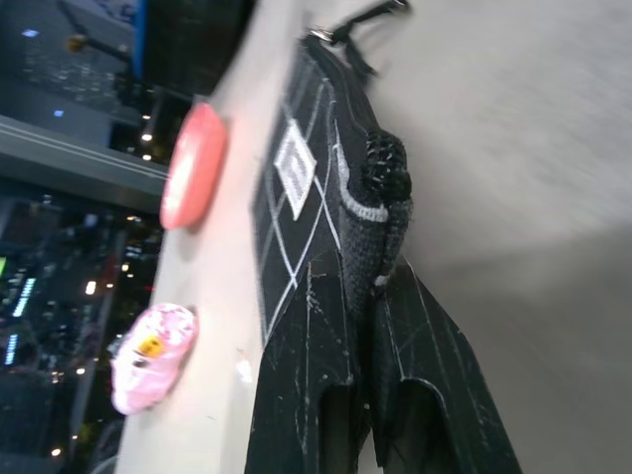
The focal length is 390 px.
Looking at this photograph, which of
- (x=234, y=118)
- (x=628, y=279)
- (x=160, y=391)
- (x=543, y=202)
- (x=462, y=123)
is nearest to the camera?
(x=628, y=279)

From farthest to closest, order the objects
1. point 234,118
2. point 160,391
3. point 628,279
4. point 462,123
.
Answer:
point 234,118, point 160,391, point 462,123, point 628,279

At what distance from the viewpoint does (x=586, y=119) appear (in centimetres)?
10.2

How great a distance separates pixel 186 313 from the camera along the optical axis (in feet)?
1.21

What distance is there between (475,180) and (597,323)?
57 millimetres

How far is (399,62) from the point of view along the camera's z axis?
18.7 centimetres

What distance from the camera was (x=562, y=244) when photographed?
10.0 centimetres

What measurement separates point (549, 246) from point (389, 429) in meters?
0.07

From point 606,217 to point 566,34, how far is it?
0.06 meters

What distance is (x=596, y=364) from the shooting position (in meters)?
0.09

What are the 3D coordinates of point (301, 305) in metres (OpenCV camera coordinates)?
(-0.003, 0.012, 0.070)

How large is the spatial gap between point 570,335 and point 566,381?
0.036 ft

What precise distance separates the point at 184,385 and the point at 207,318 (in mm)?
78

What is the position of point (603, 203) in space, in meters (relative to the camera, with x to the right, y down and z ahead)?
(0.069, -0.008, 0.094)

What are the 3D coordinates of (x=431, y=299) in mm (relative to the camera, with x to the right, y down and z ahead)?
(21, 11, 71)

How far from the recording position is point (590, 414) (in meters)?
0.09

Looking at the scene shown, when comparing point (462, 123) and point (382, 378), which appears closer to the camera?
point (382, 378)

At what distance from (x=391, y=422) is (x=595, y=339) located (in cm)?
5.7

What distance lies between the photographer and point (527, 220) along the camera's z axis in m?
0.11

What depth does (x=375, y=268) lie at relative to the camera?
0.213ft

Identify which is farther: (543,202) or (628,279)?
(543,202)

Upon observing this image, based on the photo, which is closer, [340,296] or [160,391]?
[340,296]

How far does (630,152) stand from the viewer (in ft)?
0.30
